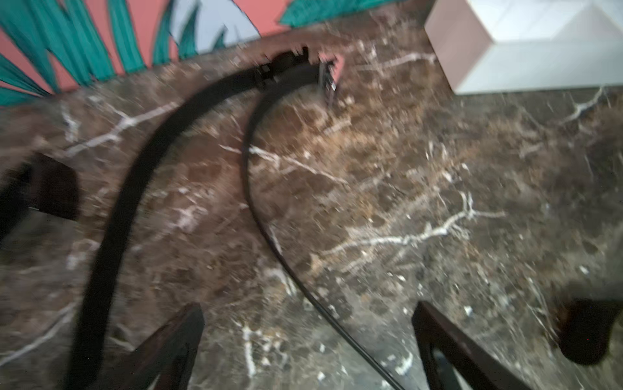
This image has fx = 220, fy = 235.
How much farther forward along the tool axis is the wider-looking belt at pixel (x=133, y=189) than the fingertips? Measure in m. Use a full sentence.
The along-axis distance from the fingertips to the wider-looking belt at pixel (x=133, y=189) works out to 0.159 m.

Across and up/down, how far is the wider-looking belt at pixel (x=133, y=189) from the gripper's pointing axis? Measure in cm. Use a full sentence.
Aligning the claw with the wider-looking belt at pixel (x=133, y=189) in gripper coordinates takes 19.5 cm left and 2.3 cm down.

